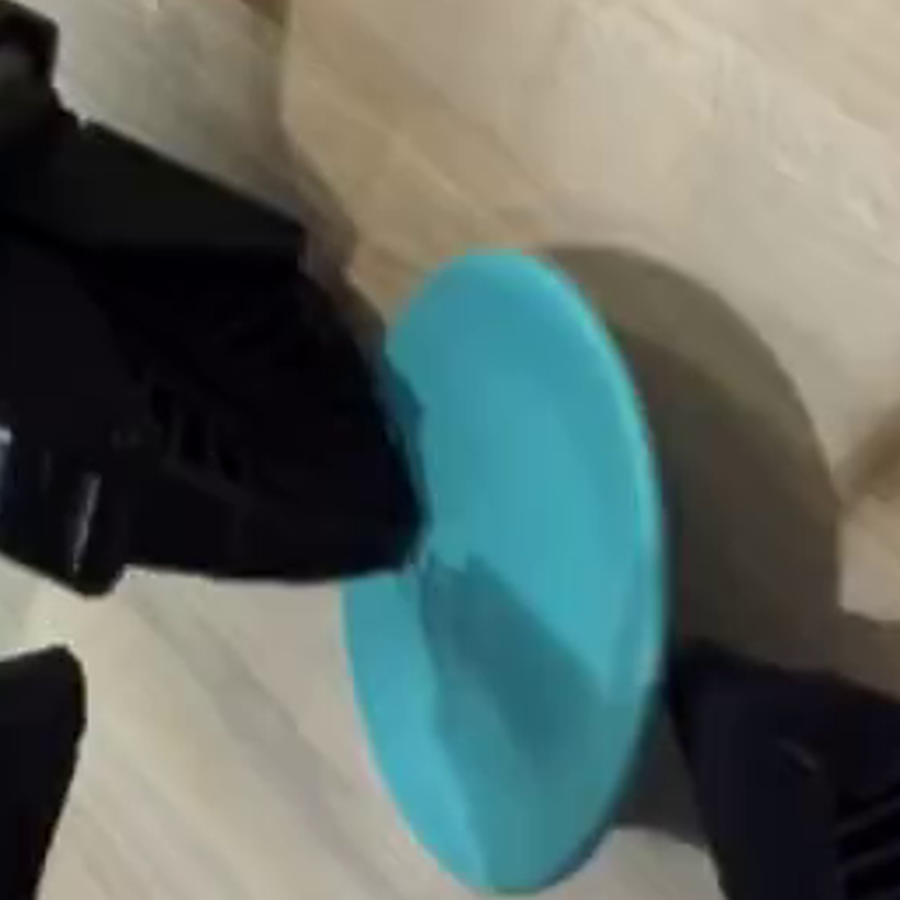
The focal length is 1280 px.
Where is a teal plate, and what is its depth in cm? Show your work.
Position in the image: (506, 639)
Edges: (462, 875), (562, 274)
Apparent size = sqrt((562 - 462)^2 + (875 - 274)^2) = 609 px
Real size: about 11.0 cm
Depth = focal length * real size / apparent size = 1280 * 11.0 / 609 = 23.1 cm
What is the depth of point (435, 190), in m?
0.254
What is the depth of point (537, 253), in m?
0.241
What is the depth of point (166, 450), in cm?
22.2
